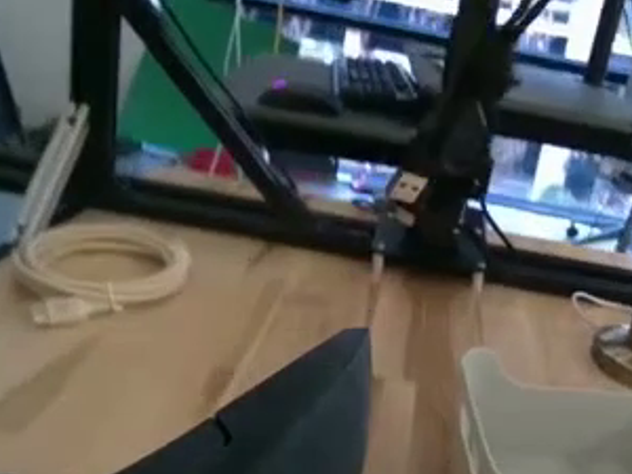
further back: the surface at (x=295, y=161) or the surface at (x=441, y=255):
the surface at (x=295, y=161)
depth separation the surface at (x=416, y=357) to the surface at (x=628, y=314):
12.2 cm
the surface at (x=32, y=371) depth estimate:
50.1 cm
true distance the surface at (x=32, y=371) to the surface at (x=295, y=161):
63.5 cm
